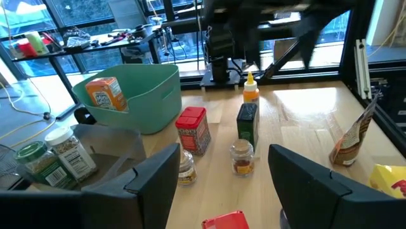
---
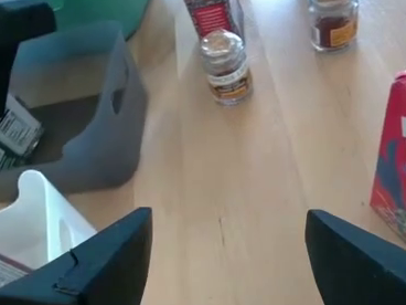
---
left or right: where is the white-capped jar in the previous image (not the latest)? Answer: left
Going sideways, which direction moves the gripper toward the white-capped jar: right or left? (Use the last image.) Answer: left
